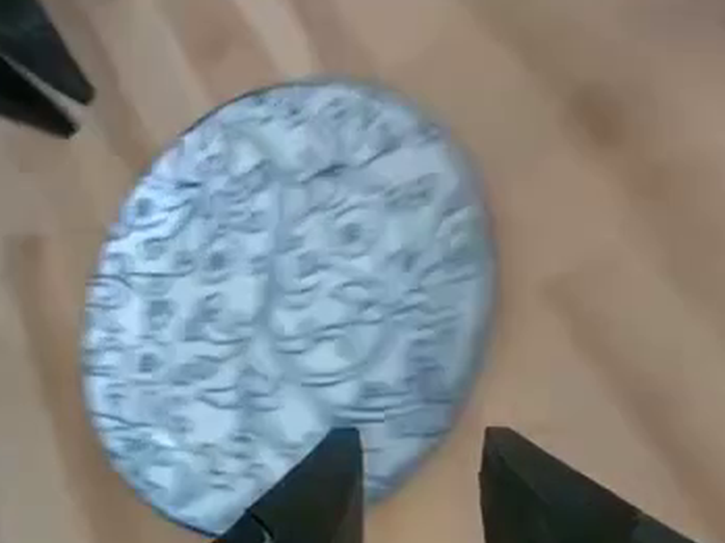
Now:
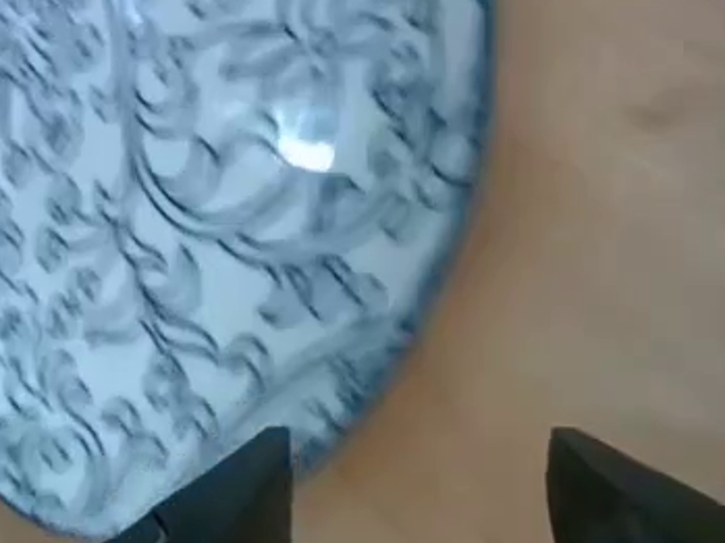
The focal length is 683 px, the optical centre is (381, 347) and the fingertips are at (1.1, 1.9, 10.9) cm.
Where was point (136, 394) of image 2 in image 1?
[223, 442]
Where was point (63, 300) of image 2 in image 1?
[190, 368]
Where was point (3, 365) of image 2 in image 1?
[138, 391]
